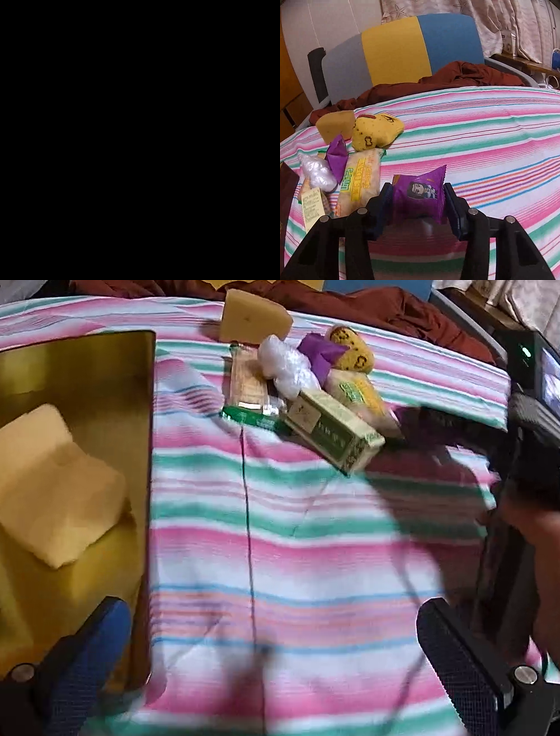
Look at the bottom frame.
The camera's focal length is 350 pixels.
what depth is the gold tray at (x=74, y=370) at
The gold tray at (x=74, y=370) sits about 26 cm away.
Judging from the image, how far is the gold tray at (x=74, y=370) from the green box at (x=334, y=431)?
About 24 cm.
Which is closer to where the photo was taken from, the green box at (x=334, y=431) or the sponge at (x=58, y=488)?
The sponge is closer to the camera.
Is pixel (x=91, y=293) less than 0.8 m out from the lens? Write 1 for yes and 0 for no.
1
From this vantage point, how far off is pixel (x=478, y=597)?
Roughly 21 cm.
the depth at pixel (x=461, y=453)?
It's 33 cm away.
